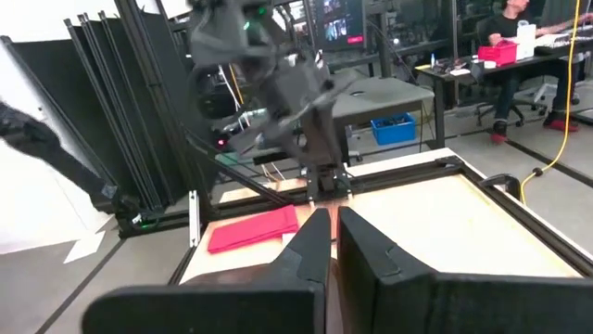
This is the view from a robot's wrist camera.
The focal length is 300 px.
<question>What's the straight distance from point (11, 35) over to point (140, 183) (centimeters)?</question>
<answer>142.9</answer>
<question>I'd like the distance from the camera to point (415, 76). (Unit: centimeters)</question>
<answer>274.5</answer>
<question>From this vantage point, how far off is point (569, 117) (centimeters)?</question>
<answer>275.8</answer>
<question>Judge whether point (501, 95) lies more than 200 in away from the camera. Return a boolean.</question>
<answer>false</answer>
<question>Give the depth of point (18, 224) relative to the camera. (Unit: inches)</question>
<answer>101.4</answer>
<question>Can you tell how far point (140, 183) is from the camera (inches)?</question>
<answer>108.5</answer>
